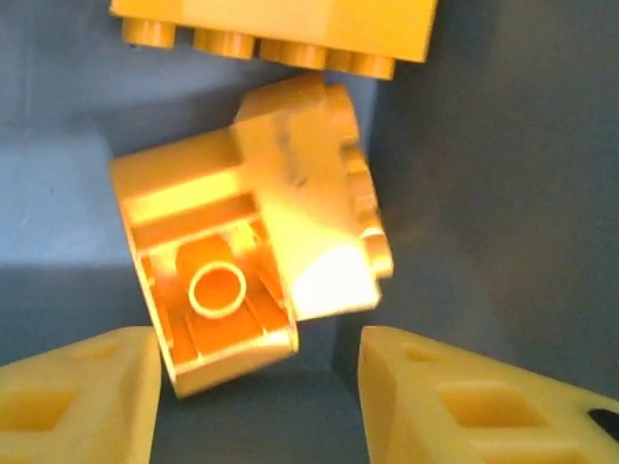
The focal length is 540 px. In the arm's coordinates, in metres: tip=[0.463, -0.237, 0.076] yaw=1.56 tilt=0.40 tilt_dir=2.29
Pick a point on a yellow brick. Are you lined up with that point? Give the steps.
Yellow brick: at (245, 250)
Going straight down, the gripper lands at: (219, 287)
Error right in the image ≈ 0.007 m
Error up in the image ≈ 0.006 m
Image right, in the arm's axes = (cos(yaw), sin(yaw)) = (cos(1.56), sin(1.56)) = (0.011, 1.000)
Image up, in the arm's axes = (-sin(yaw), cos(yaw)) = (-1.000, 0.011)
Move = error right × image right + error up × image up = 0.007 × (0.011, 1.000) + 0.006 × (-1.000, 0.011) = (-0.006, 0.007) m
Target = tip + move = (0.463, -0.237) + (-0.006, 0.007) = (0.457, -0.230) m
Distance to move = √((-0.006)² + 0.007²) = 0.009 m
Lined up (within 0.02 m)? 0.009 < 0.02, so yes
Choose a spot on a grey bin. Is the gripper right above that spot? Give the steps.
Grey bin: at (518, 100)
Going straight down, the gripper lands at: (219, 287)
Error right in the image ≈ 0.052 m
Error up in the image ≈ 0.043 m
Image right, in the arm's axes = (cos(yaw), sin(yaw)) = (cos(1.56), sin(1.56)) = (0.011, 1.000)
Image up, in the arm's axes = (-sin(yaw), cos(yaw)) = (-1.000, 0.011)
Move = error right × image right + error up × image up = 0.052 × (0.011, 1.000) + 0.043 × (-1.000, 0.011) = (-0.042, 0.052) m
Target = tip + move = (0.463, -0.237) + (-0.042, 0.052) = (0.421, -0.185) m
Distance to move = √((-0.042)² + 0.052²) = 0.067 m
Lined up (within 0.02 m)? 0.067 ≥ 0.02, so no
